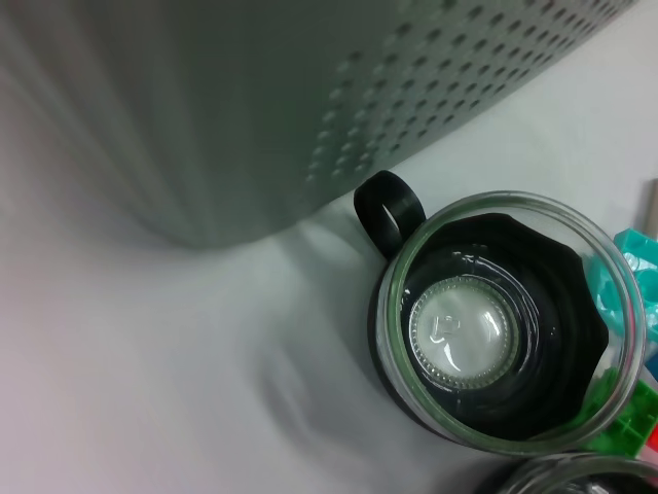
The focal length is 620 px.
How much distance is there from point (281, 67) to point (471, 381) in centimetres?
15.4

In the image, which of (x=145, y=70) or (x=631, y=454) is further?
(x=631, y=454)

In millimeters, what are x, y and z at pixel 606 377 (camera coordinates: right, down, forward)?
(87, 39, 194)

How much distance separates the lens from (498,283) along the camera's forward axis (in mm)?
226

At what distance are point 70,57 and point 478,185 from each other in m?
0.179

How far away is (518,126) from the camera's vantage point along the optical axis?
0.243 metres

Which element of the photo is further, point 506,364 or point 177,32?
point 506,364

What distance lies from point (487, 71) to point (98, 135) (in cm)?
10.7

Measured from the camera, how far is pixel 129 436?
20.4 cm

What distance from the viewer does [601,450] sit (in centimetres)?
21.8

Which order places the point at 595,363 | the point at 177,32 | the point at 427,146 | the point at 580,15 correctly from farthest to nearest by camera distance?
the point at 427,146 → the point at 595,363 → the point at 580,15 → the point at 177,32

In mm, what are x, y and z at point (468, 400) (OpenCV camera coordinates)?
(51, 52, 218)

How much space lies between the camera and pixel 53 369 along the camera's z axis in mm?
205

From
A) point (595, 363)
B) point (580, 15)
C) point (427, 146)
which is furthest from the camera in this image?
point (427, 146)

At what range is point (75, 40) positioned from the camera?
0.079 meters

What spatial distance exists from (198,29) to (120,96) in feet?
0.064

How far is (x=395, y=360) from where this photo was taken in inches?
6.82

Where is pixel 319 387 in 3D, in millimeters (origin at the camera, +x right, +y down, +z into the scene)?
(-1, 46, 213)

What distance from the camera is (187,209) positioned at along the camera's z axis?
15.2 centimetres

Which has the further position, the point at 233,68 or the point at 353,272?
the point at 353,272

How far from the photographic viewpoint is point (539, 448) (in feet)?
0.588

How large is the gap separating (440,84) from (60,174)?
0.135 metres

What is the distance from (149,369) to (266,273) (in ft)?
0.165
